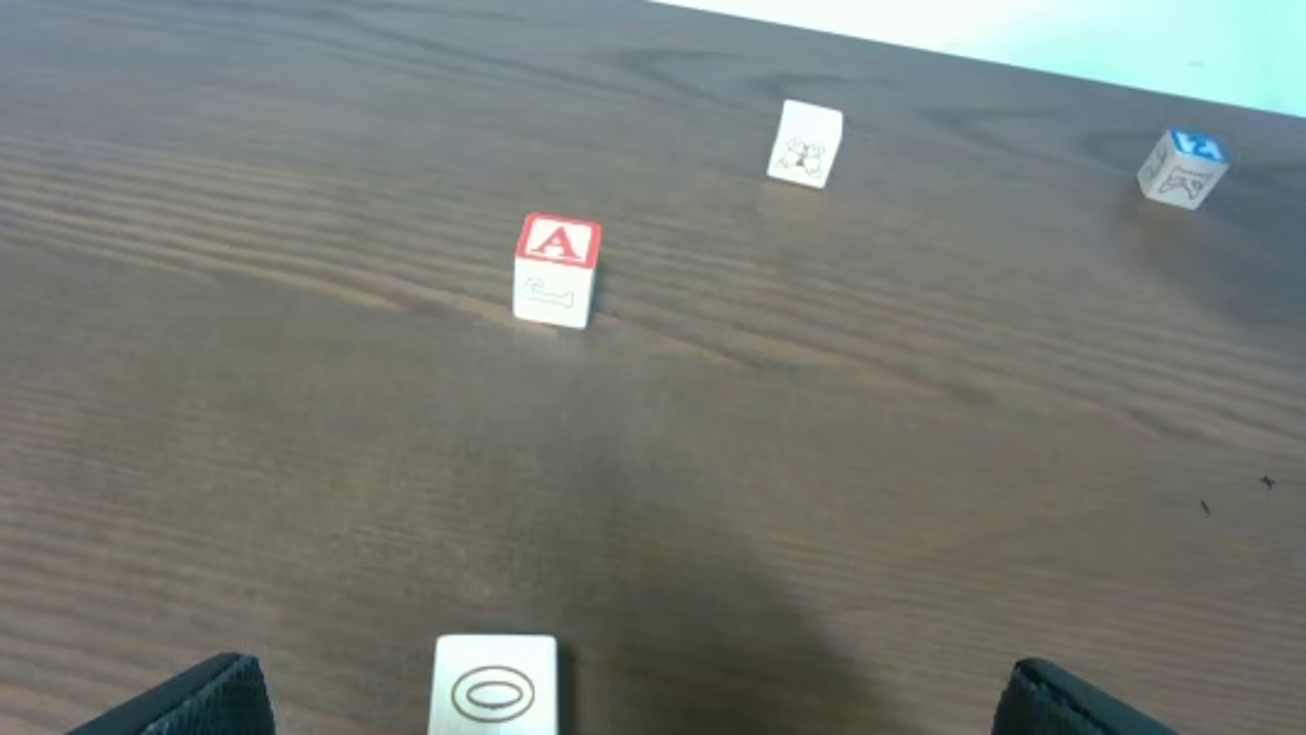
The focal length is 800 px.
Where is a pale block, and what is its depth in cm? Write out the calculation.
Position in the image: (806, 140)
Edge pixels: (797, 180), (816, 105)
Span in the image = sqrt((816 - 797)^2 + (180 - 105)^2) = 77 px
True span ≈ 3.7 cm
Depth = focal length * true span / span in the image = 800 * 3.7 / 77 = 38.4 cm
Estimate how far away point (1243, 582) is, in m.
0.28
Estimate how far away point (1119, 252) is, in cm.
40.8
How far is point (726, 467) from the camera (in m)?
0.28
